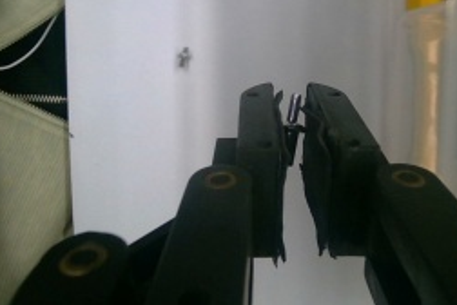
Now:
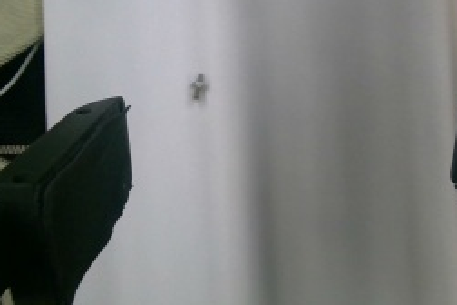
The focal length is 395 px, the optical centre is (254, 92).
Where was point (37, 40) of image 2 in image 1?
[56, 12]
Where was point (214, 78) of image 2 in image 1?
[197, 51]
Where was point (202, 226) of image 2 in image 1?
[183, 162]
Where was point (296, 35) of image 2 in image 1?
[262, 20]
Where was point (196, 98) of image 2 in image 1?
[181, 66]
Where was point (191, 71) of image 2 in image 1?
[178, 44]
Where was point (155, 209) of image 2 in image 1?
[148, 148]
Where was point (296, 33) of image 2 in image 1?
[262, 19]
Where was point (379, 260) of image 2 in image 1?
hidden
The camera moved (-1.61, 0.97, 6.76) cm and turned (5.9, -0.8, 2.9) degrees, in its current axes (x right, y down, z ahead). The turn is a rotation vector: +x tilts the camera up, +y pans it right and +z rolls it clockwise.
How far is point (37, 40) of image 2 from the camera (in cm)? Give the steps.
Match in image 1: (56, 12)
Lens distortion: small
Corrected for the turn = (56, 12) rotated by (-5.9, 0.8, -2.9) degrees = (63, 64)
Shift in x = 63 - 37 = 26 px
Pixels from centre = 63 - 254 = -191 px
Depth = (focal length * move right - pixels from centre * move ahead) / shift = (395 * (-1.61) - (-191) * 6.76) / 26 = (-635.95 - (-1291.16)) / 26 = 655.21 / 26 = 25.2 cm
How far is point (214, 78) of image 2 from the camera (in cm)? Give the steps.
Match in image 1: (197, 51)
Lens distortion: small
Corrected for the turn = (197, 51) rotated by (-5.9, 0.8, -2.9) degrees = (202, 95)
Shift in y = 95 - 78 = 17 px
Pixels from centre = 95 - 92 = 3 px
Depth = (focal length * move down - pixels from centre * move ahead) / shift = (395 * 0.97 - 3 * 6.76) / 17 = (383.15 - 20.28) / 17 = 362.87 / 17 = 21.3 cm
